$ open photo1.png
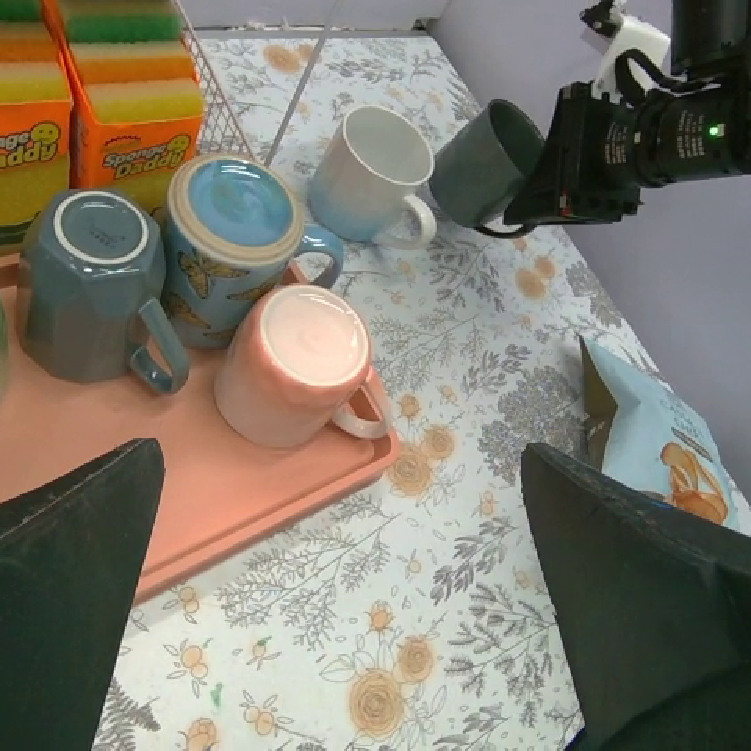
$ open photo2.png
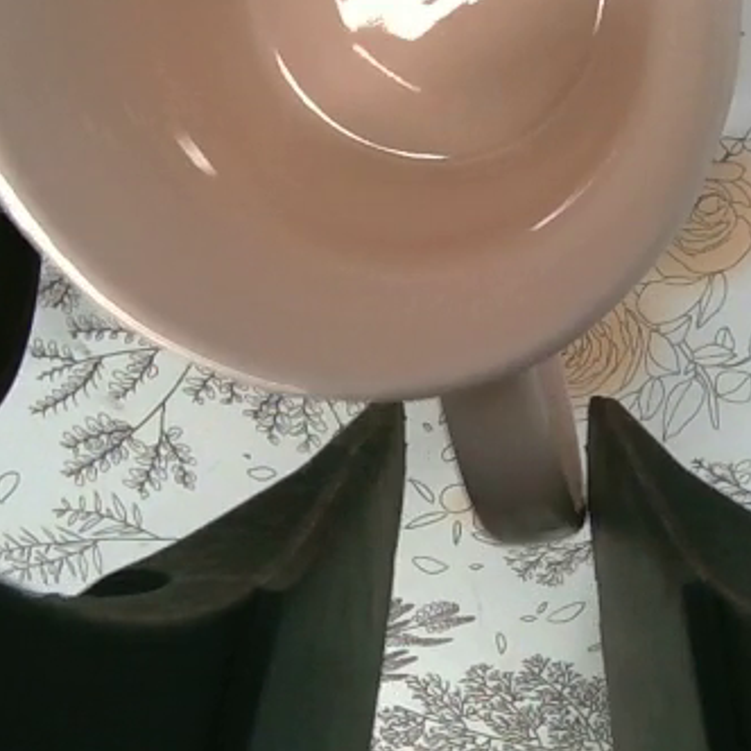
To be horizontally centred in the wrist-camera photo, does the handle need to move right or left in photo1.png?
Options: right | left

right

